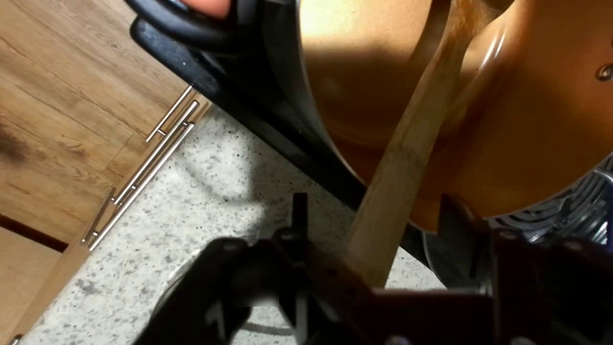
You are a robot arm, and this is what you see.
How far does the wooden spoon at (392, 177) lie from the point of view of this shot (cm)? 16.7 centimeters
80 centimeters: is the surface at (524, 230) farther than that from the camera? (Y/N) N
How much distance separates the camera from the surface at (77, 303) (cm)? 36.1 centimeters
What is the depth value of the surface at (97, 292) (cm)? 36.1 centimeters
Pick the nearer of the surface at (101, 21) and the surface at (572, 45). the surface at (572, 45)
